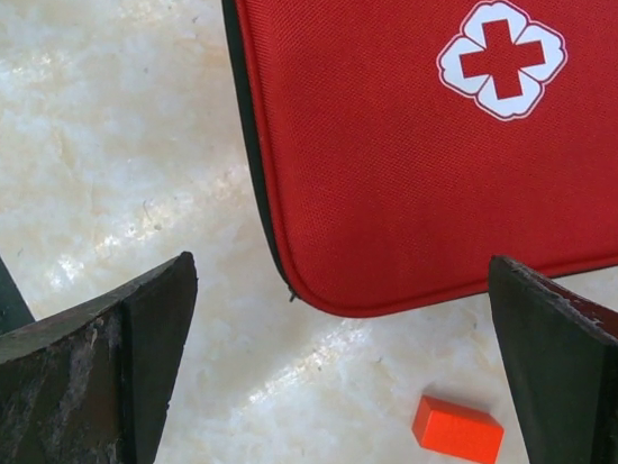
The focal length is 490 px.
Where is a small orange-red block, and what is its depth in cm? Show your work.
Pixel: (457, 431)
Endpoints: (414, 419), (500, 443)
Size in the image = √((500 - 414)² + (443 - 419)²) = 89 px
Physical size ≈ 5.5 cm
Depth = focal length × physical size / size in the image = 490 × 5.5 / 89 = 30.3 cm
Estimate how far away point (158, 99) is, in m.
0.315
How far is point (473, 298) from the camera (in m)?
0.333
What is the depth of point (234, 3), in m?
0.230
